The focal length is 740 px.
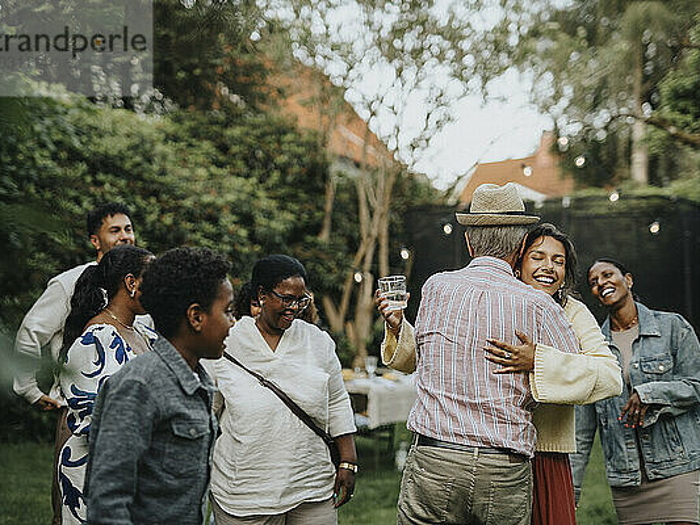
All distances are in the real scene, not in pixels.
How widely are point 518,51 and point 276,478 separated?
1018cm

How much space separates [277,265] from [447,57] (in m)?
8.95

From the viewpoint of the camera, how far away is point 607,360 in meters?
2.58

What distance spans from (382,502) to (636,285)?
614 centimetres

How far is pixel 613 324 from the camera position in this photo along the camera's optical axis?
153 inches

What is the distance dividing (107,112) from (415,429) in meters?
7.53

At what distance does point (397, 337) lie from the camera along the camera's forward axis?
2912 millimetres

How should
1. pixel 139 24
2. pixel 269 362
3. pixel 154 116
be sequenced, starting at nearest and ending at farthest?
pixel 269 362 < pixel 139 24 < pixel 154 116

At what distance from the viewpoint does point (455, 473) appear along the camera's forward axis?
7.88 feet

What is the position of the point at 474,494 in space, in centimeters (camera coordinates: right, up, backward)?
(40, -75, -239)

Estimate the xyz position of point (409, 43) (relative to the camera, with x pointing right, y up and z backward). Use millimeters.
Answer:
(894, 3308, -11181)

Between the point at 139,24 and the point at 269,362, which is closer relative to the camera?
the point at 269,362

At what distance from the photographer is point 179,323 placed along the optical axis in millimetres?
1971

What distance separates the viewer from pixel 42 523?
555cm

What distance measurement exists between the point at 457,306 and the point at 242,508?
1200 millimetres

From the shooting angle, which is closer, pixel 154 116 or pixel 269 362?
pixel 269 362

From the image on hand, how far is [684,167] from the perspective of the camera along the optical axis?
1466cm

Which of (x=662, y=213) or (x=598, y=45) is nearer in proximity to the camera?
(x=662, y=213)

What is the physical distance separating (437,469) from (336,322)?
366 inches

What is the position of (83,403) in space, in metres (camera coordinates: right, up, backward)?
(-0.83, -0.44, -2.30)

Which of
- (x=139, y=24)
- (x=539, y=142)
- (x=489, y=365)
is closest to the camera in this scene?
(x=489, y=365)

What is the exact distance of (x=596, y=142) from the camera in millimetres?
14778

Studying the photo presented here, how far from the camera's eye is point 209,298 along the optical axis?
1981 millimetres
